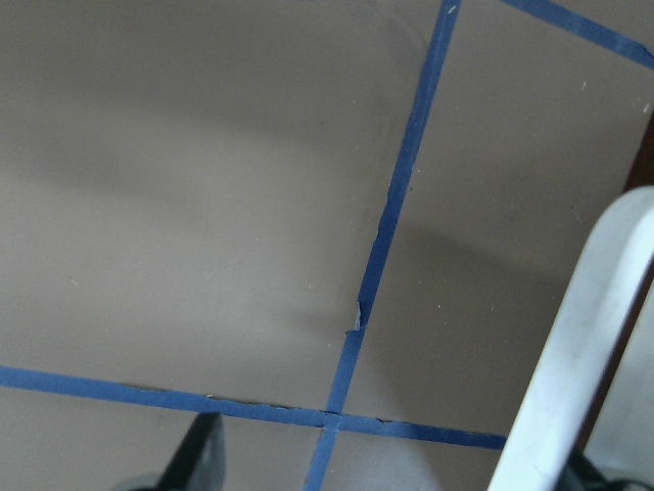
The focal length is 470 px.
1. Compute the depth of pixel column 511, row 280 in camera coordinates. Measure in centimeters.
27.5 centimeters
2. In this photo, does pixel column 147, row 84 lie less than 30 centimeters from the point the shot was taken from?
yep
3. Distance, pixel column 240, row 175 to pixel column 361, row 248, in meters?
0.072 meters
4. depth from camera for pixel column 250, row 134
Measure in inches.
8.8 inches
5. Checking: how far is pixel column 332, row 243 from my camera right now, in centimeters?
24.4 centimeters
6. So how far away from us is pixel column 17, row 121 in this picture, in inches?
7.9 inches
